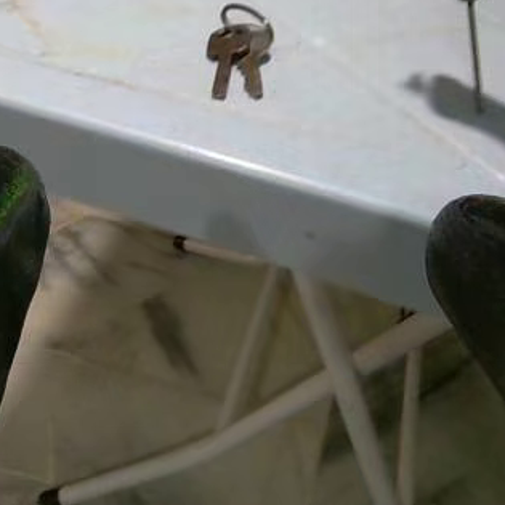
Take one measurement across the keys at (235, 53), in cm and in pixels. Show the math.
Physical size ~ 2.8 cm
Edges: (207, 47), (269, 60)
Apparent size = sqrt((269 - 207)**2 + (60 - 47)**2) = 63 px
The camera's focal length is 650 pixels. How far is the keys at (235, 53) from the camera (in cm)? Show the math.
Depth = focal length * physical size / apparent size = 650 * 2.8 / 63 = 28.9 cm
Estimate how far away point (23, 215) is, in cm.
9.1
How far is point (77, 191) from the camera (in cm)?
25.8
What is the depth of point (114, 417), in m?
0.89
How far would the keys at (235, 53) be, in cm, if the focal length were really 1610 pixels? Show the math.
Depth = focal length * physical size / apparent size = 1610 * 2.8 / 63 = 71.6 cm
